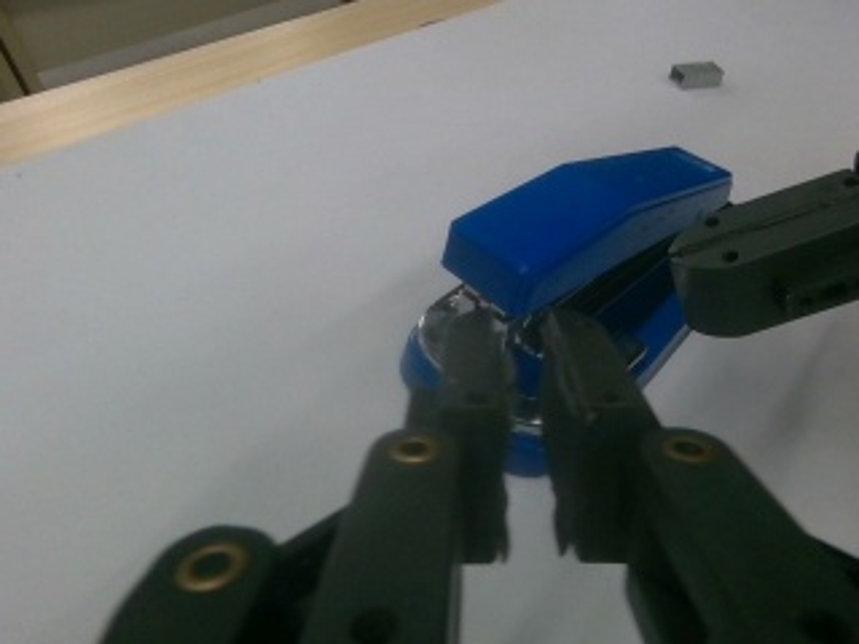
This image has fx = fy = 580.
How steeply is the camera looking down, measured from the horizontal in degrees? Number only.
49
